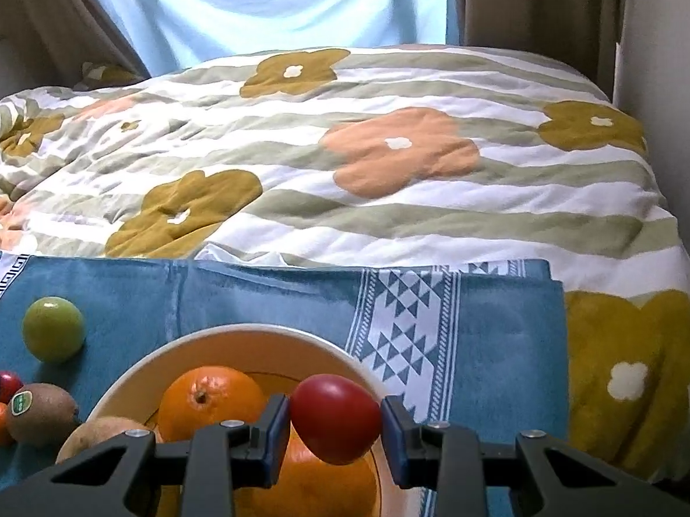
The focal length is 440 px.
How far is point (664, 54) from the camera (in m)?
0.660
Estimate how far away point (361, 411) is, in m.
0.128
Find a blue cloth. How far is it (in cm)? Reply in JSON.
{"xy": [238, 294], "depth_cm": 33.3}
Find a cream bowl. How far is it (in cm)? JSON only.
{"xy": [260, 331], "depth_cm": 26.1}
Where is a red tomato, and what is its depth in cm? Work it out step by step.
Location: (334, 415)
Edge pixels: (310, 376), (363, 455)
Size in the image = √((363 - 310)² + (455 - 376)²) = 95 px
Real size ≈ 3.0 cm
Depth = focal length × real size / size in the image = 440 × 3.0 / 95 = 13.9 cm
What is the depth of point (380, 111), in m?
0.833
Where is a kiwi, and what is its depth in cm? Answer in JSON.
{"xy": [41, 413], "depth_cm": 24.9}
